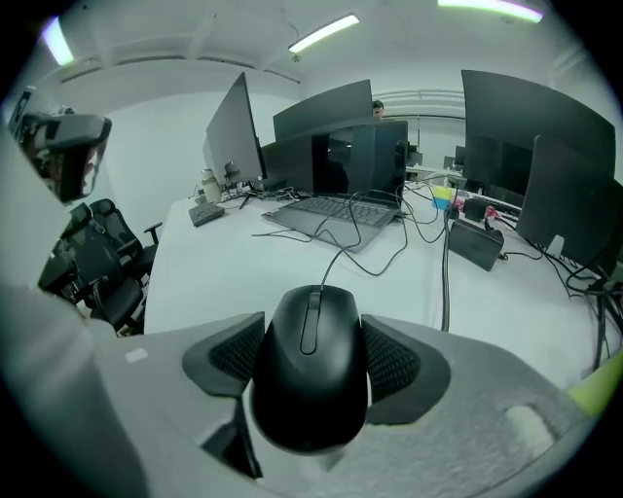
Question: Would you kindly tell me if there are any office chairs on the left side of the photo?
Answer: Yes, there are.

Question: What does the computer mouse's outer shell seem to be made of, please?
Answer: It seems to be made of black plastic.

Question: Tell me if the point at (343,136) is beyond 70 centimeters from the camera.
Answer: no

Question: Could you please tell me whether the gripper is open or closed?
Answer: Closed around a mouse

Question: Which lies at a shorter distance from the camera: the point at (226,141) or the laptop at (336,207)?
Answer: the laptop at (336,207)

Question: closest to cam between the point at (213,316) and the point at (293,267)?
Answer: the point at (213,316)

